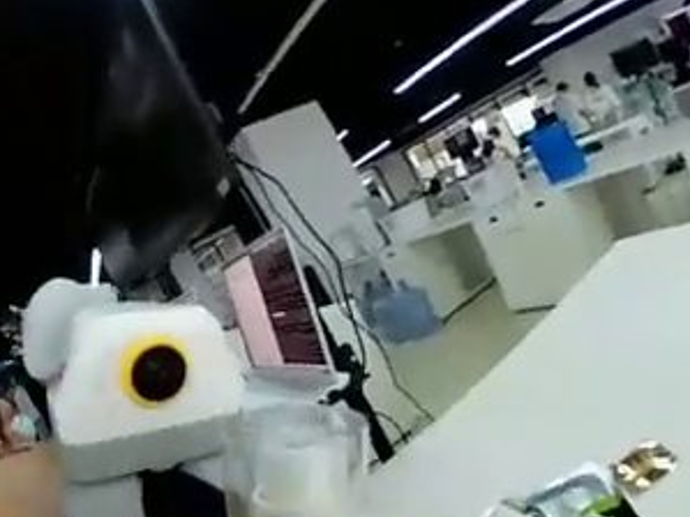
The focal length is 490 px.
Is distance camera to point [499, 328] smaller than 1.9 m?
no

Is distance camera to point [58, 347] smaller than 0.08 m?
no

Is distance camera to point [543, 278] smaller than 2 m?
no

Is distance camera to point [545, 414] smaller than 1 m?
yes

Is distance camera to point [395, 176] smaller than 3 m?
no

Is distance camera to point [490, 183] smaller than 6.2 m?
yes

